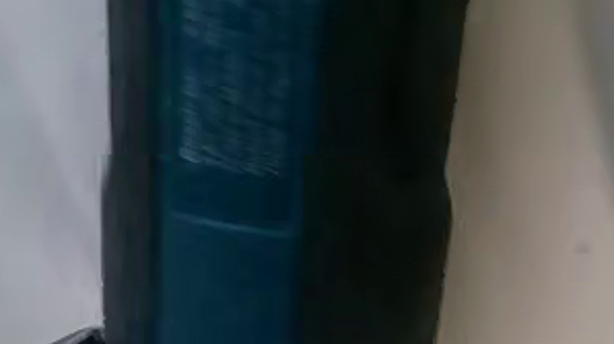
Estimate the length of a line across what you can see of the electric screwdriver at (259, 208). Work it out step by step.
Actual size ≈ 3.4 cm
Endpoints: (104, 208), (450, 208)
Apparent size = 450 - 104 = 346 px
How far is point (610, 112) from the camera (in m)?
0.103
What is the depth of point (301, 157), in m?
0.069
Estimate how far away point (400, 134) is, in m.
0.072
